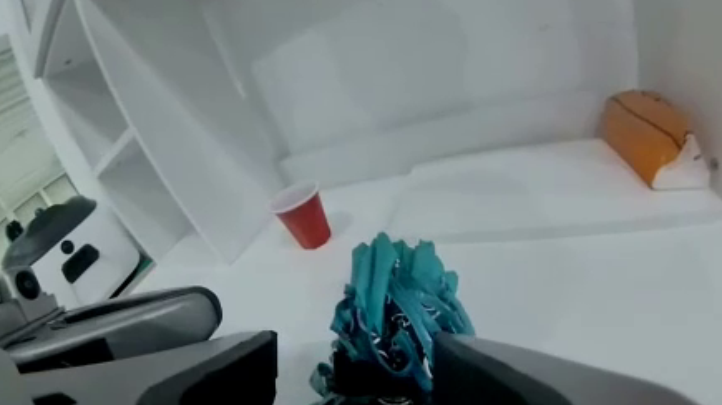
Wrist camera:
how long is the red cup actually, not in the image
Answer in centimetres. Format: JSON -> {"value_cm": 9.8}
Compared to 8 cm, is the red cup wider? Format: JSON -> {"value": false}
